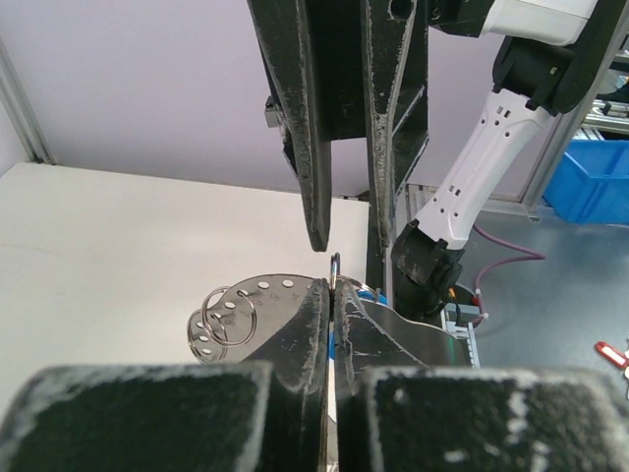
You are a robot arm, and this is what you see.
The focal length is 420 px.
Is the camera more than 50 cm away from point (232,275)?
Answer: Yes.
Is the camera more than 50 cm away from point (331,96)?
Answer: No.
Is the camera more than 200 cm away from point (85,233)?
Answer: No.
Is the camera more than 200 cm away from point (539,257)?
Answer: No.
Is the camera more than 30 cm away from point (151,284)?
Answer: Yes.
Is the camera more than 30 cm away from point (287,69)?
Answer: No.
